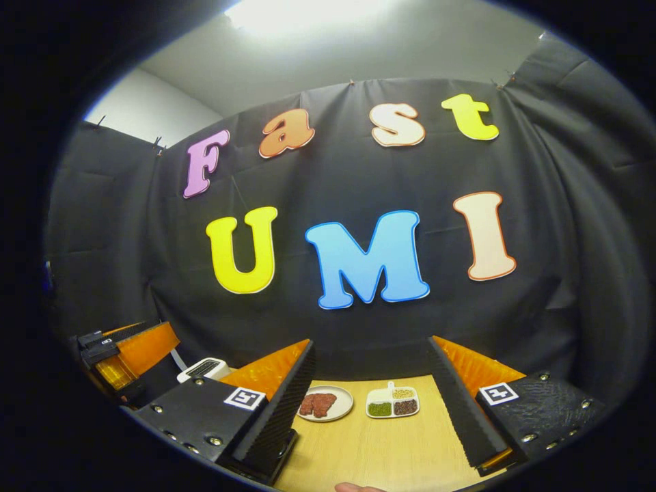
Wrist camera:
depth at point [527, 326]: 47.8 centimetres
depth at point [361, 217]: 66.6 centimetres
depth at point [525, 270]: 48.9 centimetres
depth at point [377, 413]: 45.8 centimetres
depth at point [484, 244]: 53.9 centimetres
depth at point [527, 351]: 46.6 centimetres
